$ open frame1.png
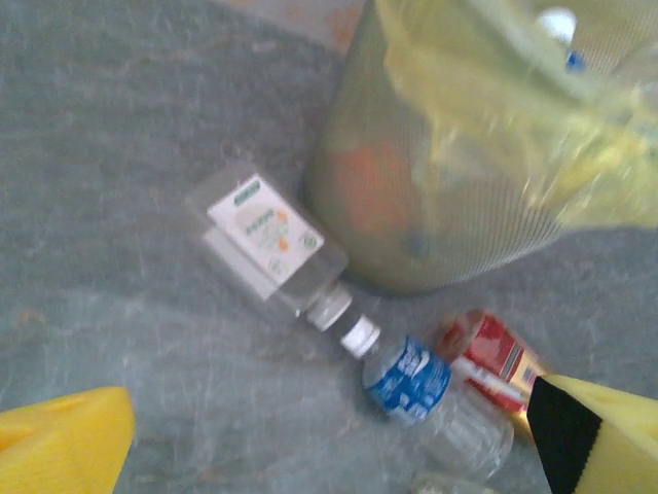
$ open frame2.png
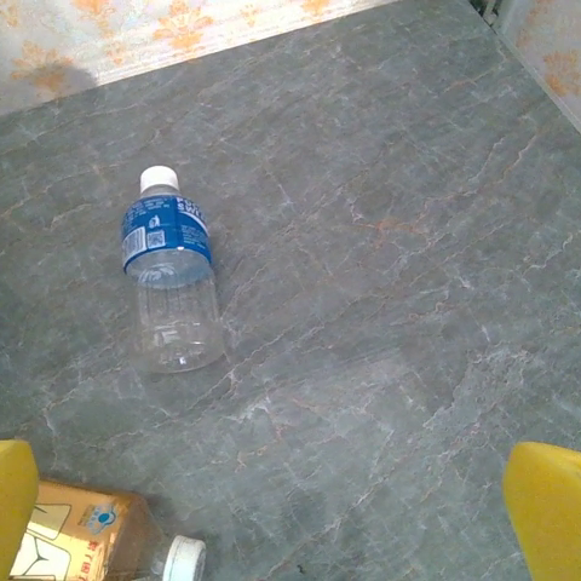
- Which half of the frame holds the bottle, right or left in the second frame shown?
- Left
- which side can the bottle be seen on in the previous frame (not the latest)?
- Right
